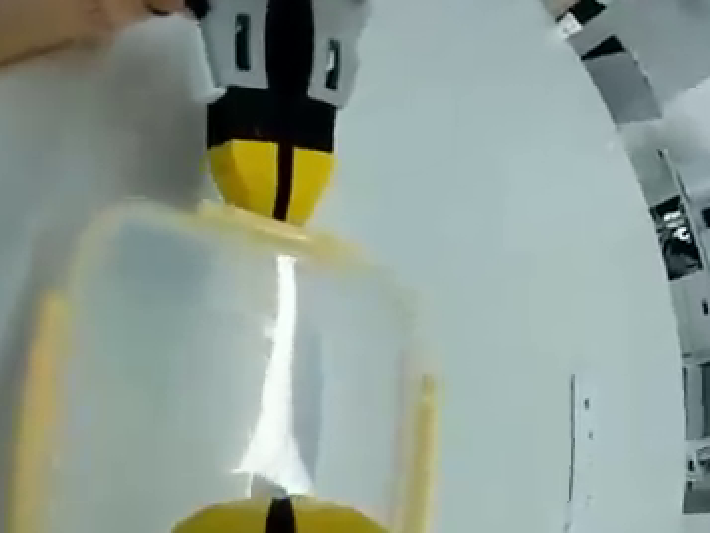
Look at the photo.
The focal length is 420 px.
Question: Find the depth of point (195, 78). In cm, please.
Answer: 25.3cm

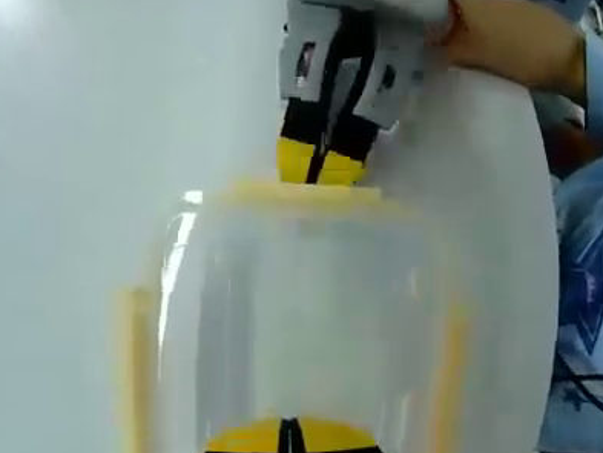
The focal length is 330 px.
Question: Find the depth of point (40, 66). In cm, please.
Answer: 24.9cm

